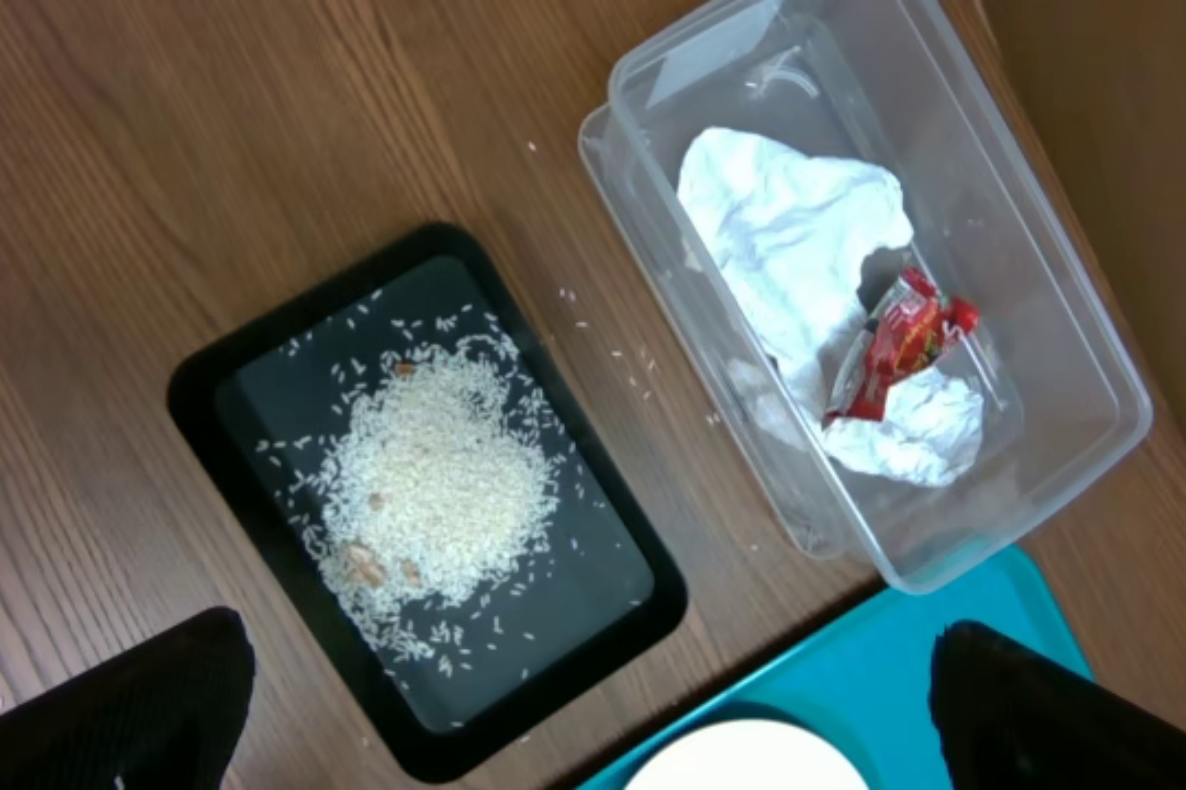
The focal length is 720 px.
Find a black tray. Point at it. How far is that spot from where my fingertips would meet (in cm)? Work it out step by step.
Where the fingertips would meet: pixel (590, 650), depth ≈ 9.5 cm
Black tray: pixel (253, 391), depth ≈ 40.8 cm
Forward = object depth - fingertip depth = 40.8 - 9.5 = 31.3 cm
Right of the fingertips ≈ -19.7 cm
Down from the fingertips ≈ -3.8 cm
Straight-line distance = √(forward² + right² + down²) = √(31.3² + (-19.7)² + (-3.8)²) = 37.2 cm
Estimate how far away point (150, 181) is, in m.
0.40
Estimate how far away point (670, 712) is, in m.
0.45
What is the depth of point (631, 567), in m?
0.44
